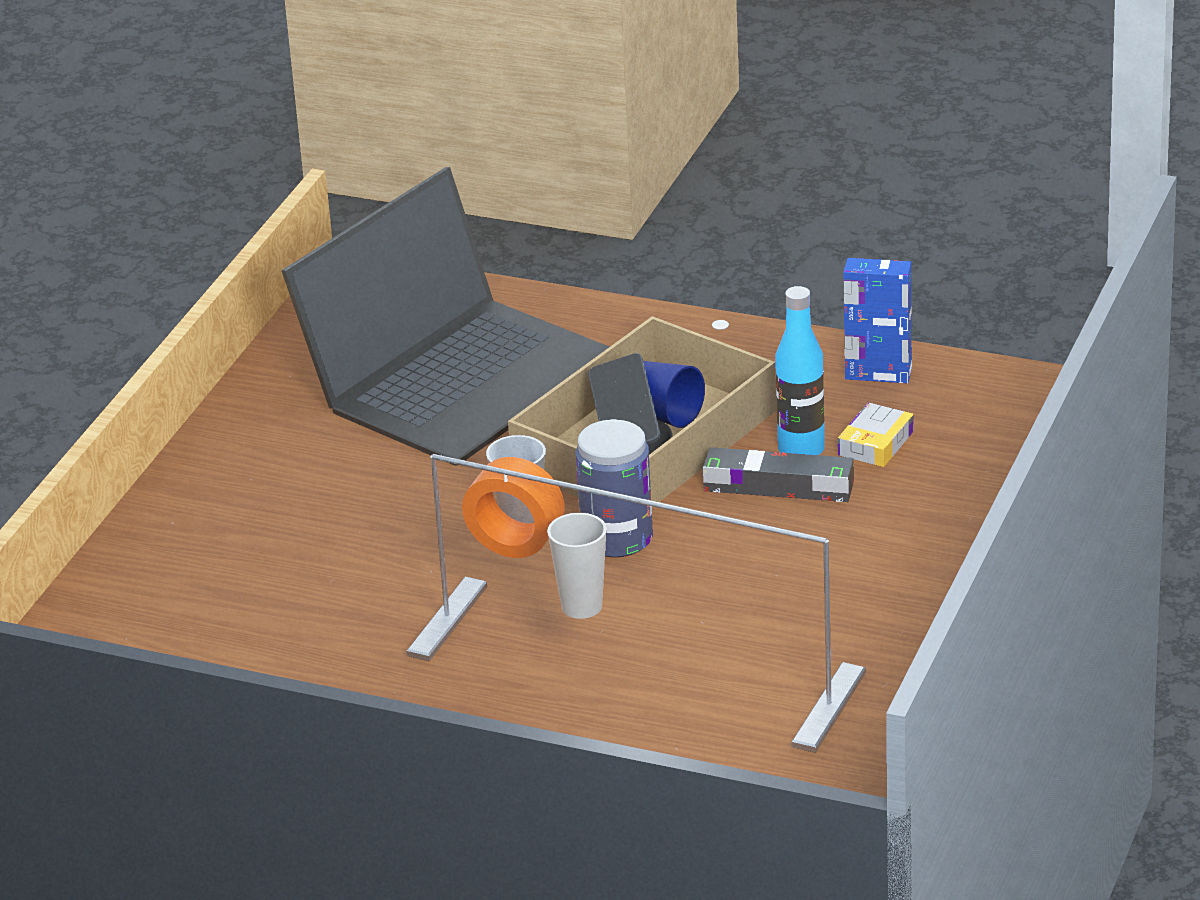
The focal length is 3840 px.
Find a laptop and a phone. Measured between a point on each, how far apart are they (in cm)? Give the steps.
Laptop: at (423, 328), depth ≈ 513.4 cm
Phone: at (625, 394), depth ≈ 488.1 cm
Gap across the image ≈ 28.4 cm
Depth gap = 513.4 − 488.1 = 25.3 cm
Straight-line distance = √(gap across the image² + depth gap²) = √(28.4² + 25.3²) = 38.0 cm
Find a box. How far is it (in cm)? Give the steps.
Position in the image: (875, 434)
Edge pixels: (847, 427), (903, 441)
Size in pixels = √((903 − 847)² + (441 − 427)²) = 58 px
Real size ≈ 7.4 cm
Depth = focal length × real size / size in pixels = 3840 × 7.4 / 58 = 489.9 cm
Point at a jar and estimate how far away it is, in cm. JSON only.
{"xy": [620, 471], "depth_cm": 465.6}
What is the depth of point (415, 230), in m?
5.11
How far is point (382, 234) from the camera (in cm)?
507.1
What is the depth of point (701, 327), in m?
5.16
